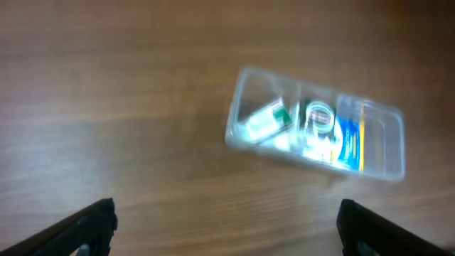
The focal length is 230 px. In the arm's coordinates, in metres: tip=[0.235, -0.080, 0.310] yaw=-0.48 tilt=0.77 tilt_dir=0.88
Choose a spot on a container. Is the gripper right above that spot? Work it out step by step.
Container: at (301, 123)
Where the gripper would land: (189, 200)
Error right in the picture ≈ 0.200 m
Error up in the picture ≈ 0.144 m
Picture right, in the arm's axes = (cos(yaw), sin(yaw)) = (cos(-0.48), sin(-0.48)) = (0.887, -0.462)
Picture up, in the arm's axes = (-sin(yaw), cos(yaw)) = (0.462, 0.887)
Move = error right · picture right + error up · picture up = 0.200 · (0.887, -0.462) + 0.144 · (0.462, 0.887) = (0.244, 0.035) m
Goal = tip + move = (0.235, -0.080) + (0.244, 0.035) = (0.479, -0.045) m
Length of the move = √(0.244² + 0.035²) = 0.246 m
Lined up (within 0.02 m)? 0.246 ≥ 0.02, so no
